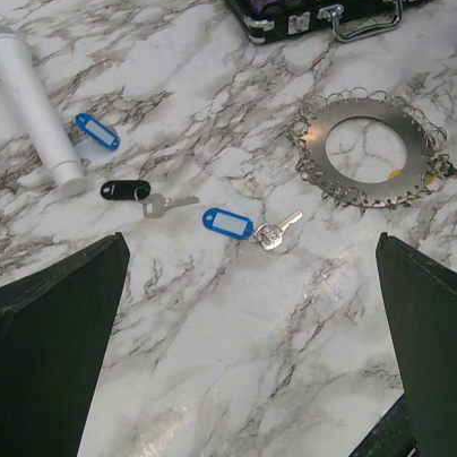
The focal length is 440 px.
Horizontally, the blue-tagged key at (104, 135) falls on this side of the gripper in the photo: left
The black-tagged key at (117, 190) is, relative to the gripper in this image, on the left.
